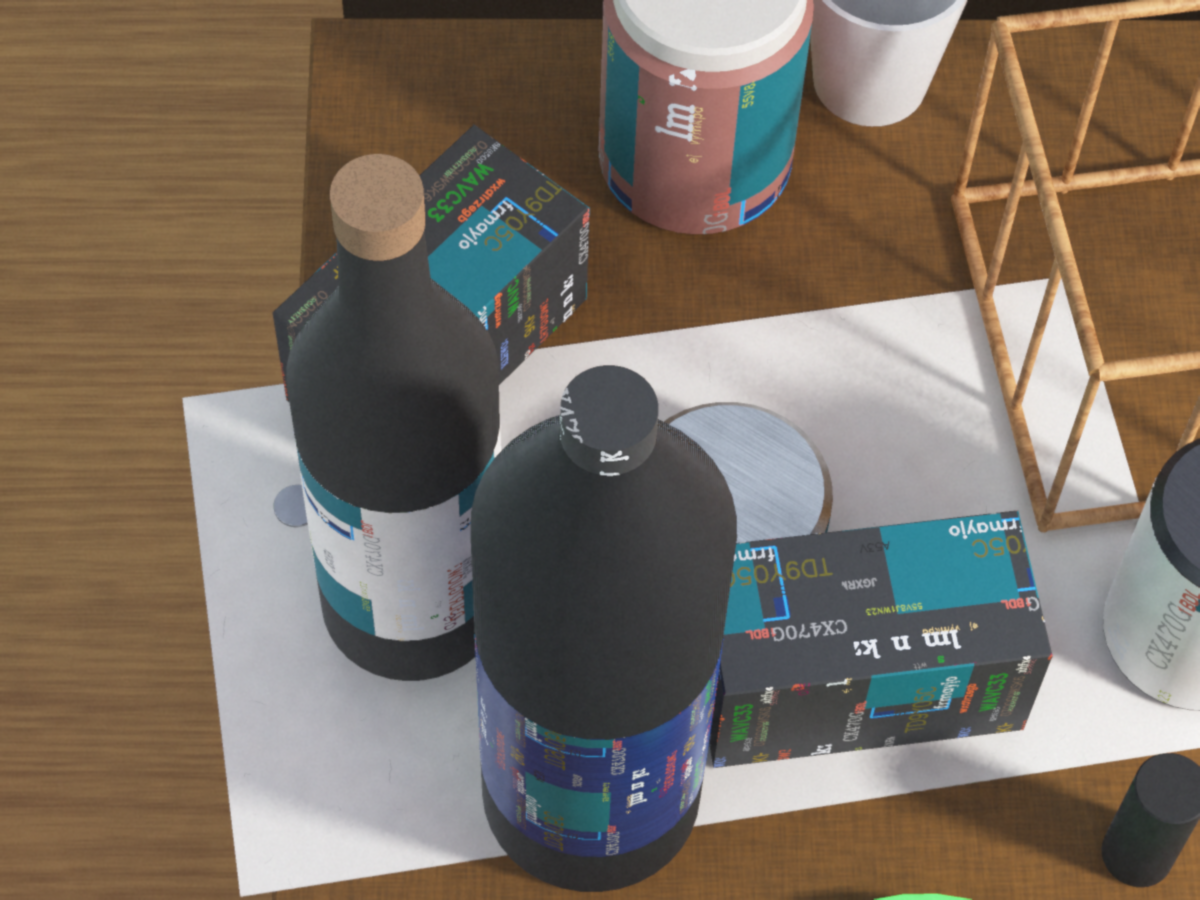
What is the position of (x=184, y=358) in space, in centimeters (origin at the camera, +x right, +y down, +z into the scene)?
(-31.2, -6.9, 211.0)

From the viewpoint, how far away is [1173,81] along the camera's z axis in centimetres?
130.2

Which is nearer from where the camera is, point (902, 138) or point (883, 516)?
point (883, 516)

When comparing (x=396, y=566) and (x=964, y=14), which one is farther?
(x=964, y=14)

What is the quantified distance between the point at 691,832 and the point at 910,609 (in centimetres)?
12.8

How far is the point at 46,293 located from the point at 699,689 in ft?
4.141

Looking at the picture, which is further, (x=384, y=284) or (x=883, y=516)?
(x=883, y=516)

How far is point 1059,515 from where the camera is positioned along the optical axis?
1.182 m

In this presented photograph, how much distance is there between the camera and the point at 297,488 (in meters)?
1.188

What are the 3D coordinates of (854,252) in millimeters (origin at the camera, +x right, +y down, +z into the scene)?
(114, -88, 1254)

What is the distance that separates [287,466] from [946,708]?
29.8 centimetres

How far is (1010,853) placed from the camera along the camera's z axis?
1.119m

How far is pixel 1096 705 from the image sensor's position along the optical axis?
3.772 ft

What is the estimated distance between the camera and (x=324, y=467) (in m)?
1.005

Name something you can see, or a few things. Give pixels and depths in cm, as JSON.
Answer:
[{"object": "cylinder", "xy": [1153, 820], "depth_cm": 105.5}, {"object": "bottle", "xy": [598, 634], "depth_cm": 90.0}]

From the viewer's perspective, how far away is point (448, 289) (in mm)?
1152

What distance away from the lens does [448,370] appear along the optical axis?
3.190 feet

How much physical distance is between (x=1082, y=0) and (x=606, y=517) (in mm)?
903
